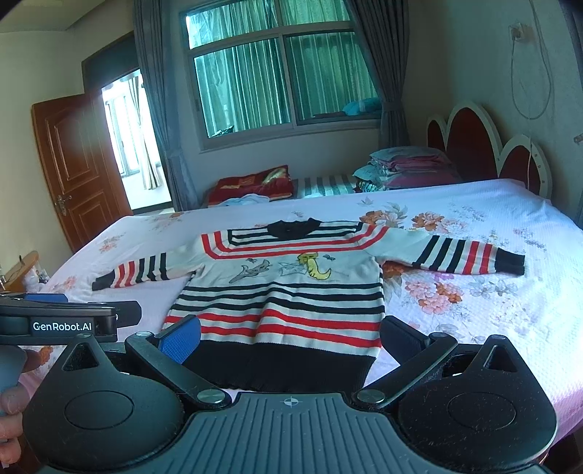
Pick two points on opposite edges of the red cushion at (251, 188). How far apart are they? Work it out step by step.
Physical span: about 61.7 cm
Opposite edges: (208, 198), (290, 180)
Span in pixels = sqrt((290 - 208)^2 + (198 - 180)^2) = 84 px
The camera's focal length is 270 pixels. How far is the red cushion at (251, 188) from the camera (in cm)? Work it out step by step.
Depth = focal length * physical span / span in pixels = 270 * 61.7 / 84 = 198.3 cm
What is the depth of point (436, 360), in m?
0.069
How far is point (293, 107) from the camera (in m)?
2.075
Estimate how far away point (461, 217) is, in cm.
68.1
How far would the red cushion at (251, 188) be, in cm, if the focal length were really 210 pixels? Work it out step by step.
Depth = focal length * physical span / span in pixels = 210 * 61.7 / 84 = 154.2 cm
